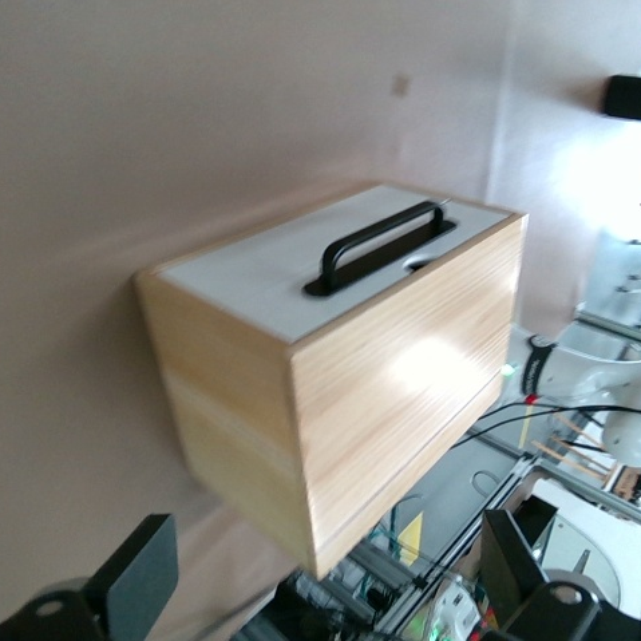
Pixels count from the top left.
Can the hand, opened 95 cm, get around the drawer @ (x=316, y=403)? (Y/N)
Y
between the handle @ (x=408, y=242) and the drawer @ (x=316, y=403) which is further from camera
The handle
